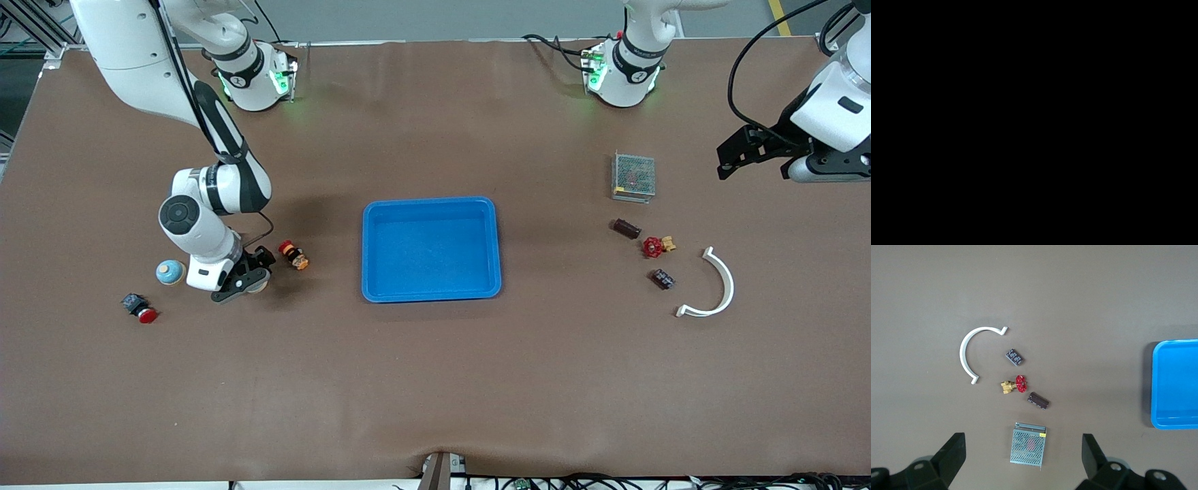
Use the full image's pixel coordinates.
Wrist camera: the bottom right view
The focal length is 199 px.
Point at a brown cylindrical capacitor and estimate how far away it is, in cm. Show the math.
Position in the image: (1039, 400)
Endpoints: (1029, 395), (1048, 406)
Size in pixels = sqrt((1048 - 1029)^2 + (406 - 395)^2) = 22 px
Real size ≈ 6.6 cm
Distance from the camera = focal length * real size / size in pixels = 199 * 6.6 / 22 = 59.7 cm
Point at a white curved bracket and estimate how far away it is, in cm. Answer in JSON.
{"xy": [962, 350], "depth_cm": 58.8}
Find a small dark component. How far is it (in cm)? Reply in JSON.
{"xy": [1014, 357], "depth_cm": 57.7}
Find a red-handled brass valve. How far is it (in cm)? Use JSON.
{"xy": [1014, 385], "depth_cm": 59.2}
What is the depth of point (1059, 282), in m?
0.569
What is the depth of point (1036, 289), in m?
0.574
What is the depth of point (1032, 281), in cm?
57.1
